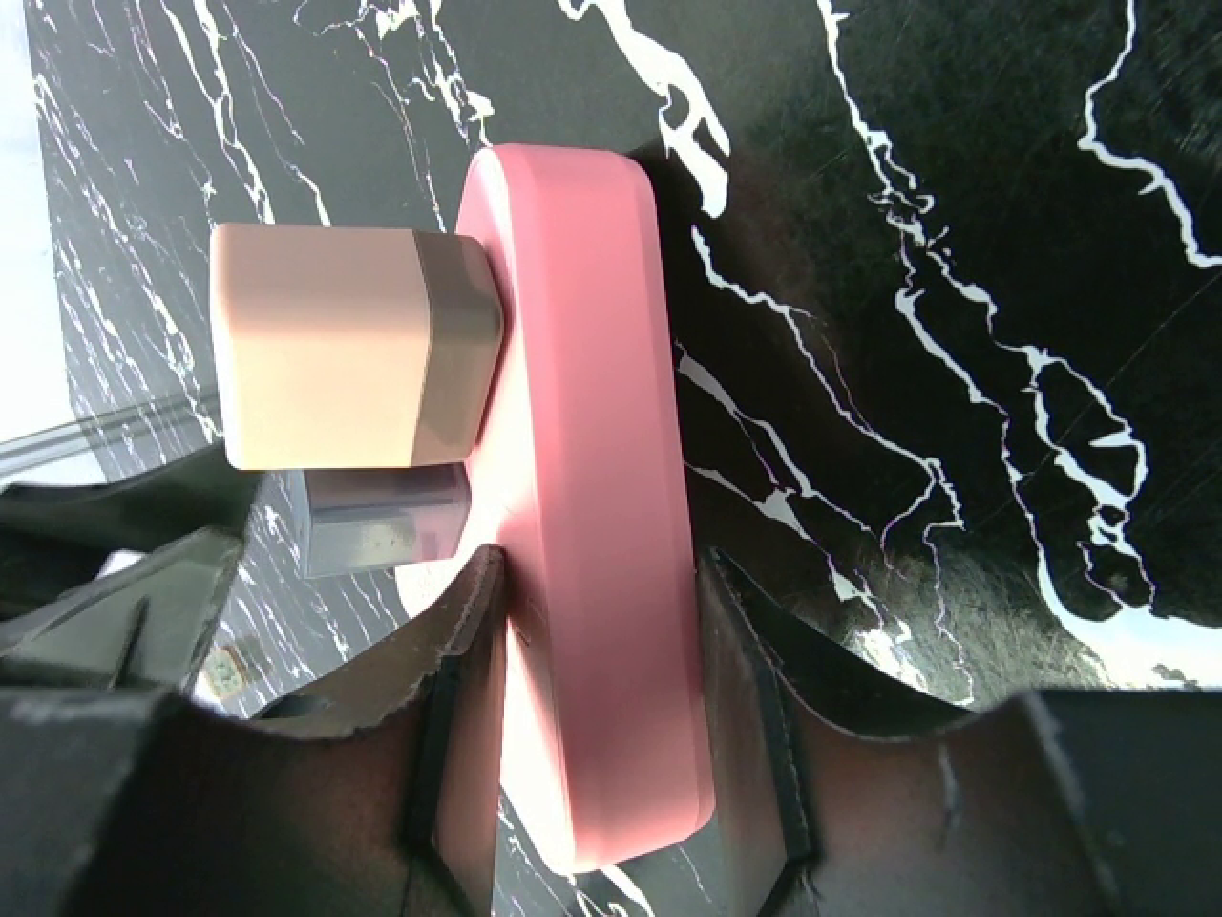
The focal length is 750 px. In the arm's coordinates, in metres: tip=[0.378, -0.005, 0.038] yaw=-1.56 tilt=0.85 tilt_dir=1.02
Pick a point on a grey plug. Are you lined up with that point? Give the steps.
Grey plug: pixel (382, 514)
Going straight down, the gripper lands at: (711, 505)
Error right in the picture ≈ -0.040 m
Error up in the picture ≈ 0.006 m
Picture right, in the arm's axes = (cos(yaw), sin(yaw)) = (cos(-1.56), sin(-1.56)) = (0.011, -1.000)
Picture up, in the arm's axes = (-sin(yaw), cos(yaw)) = (1.000, 0.011)
Move = error right × picture right + error up × picture up = -0.040 × (0.011, -1.000) + 0.006 × (1.000, 0.011) = (0.006, 0.040) m
Target = tip + move = (0.378, -0.005) + (0.006, 0.040) = (0.384, 0.035) m
Length of the move = √(0.006² + 0.040²) = 0.040 m
Lined up (within 0.02 m)? 0.040 ≥ 0.02, so no
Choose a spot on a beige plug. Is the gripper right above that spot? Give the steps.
Beige plug: pixel (354, 344)
Going straight down, the gripper lands at: (711, 505)
Error right in the picture ≈ -0.021 m
Error up in the picture ≈ 0.048 m
Picture right, in the arm's axes = (cos(yaw), sin(yaw)) = (cos(-1.56), sin(-1.56)) = (0.011, -1.000)
Picture up, in the arm's axes = (-sin(yaw), cos(yaw)) = (1.000, 0.011)
Move = error right × picture right + error up × picture up = -0.021 × (0.011, -1.000) + 0.048 × (1.000, 0.011) = (0.048, 0.022) m
Target = tip + move = (0.378, -0.005) + (0.048, 0.022) = (0.426, 0.017) m
Length of the move = √(0.048² + 0.022²) = 0.053 m
Lined up (within 0.02 m)? 0.053 ≥ 0.02, so no
